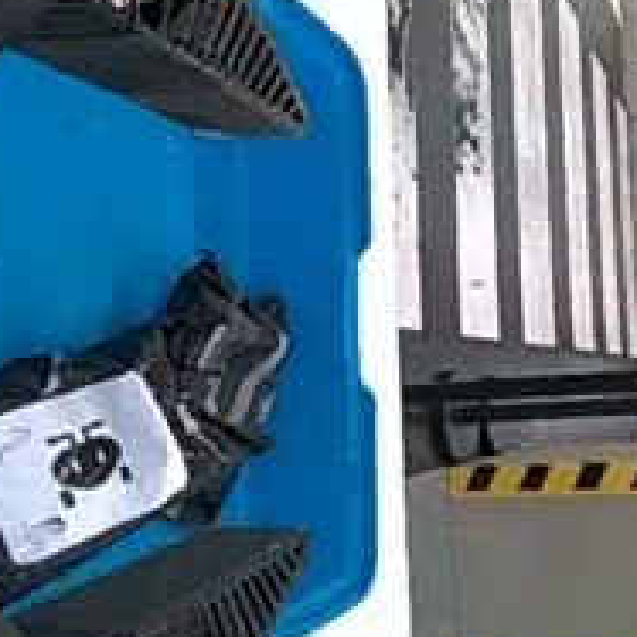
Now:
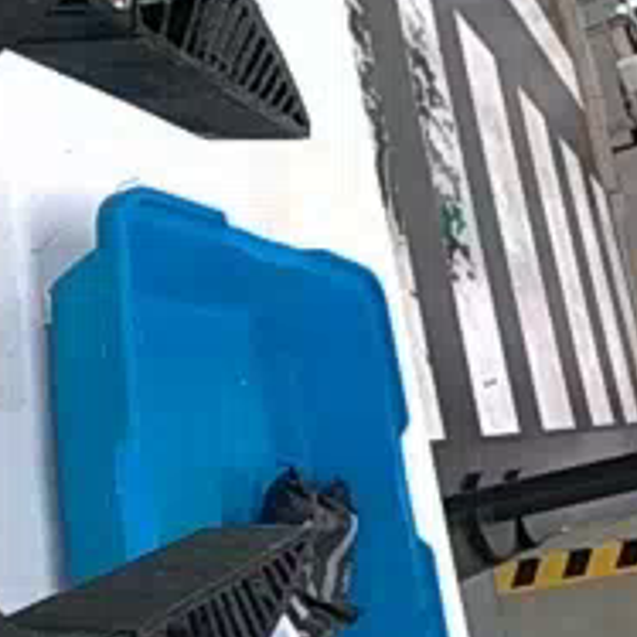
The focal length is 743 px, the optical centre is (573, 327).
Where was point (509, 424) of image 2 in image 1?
[489, 329]
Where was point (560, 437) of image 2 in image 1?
[539, 352]
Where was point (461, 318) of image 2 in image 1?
[459, 211]
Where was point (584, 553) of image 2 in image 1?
[543, 469]
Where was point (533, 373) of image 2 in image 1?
[522, 281]
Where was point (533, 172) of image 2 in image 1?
[558, 79]
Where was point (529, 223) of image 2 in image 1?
[546, 129]
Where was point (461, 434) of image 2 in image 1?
[439, 331]
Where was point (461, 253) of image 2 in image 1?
[470, 145]
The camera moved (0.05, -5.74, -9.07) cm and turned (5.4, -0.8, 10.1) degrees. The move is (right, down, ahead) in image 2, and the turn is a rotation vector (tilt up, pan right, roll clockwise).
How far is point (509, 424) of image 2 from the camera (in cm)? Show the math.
Same point in image 1: (489, 329)
Lens distortion: small
Corrected for the turn = (489, 329) rotated by (-5.4, 0.8, -10.1) degrees = (507, 413)
Parallax in y = 413 - 424 = -11 px
Pixels from centre = 413 - 327 = 86 px
Depth = (focal length * move down - pixels from centre * move ahead) / parallax = (743 * (-5.74) - 86 * (-9.07)) / (-11) = (-4264.82 - (-780.02)) / (-11) = -3484.8 / (-11) = 316.8 cm
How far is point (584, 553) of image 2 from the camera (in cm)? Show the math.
Same point in image 1: (543, 469)
Lens distortion: small
Corrected for the turn = (543, 469) rotated by (-5.4, 0.8, -10.1) degrees = (585, 545)
Parallax in y = 545 - 553 = -8 px, too small to triangulate
Estimated depth ≈ 251.0 cm
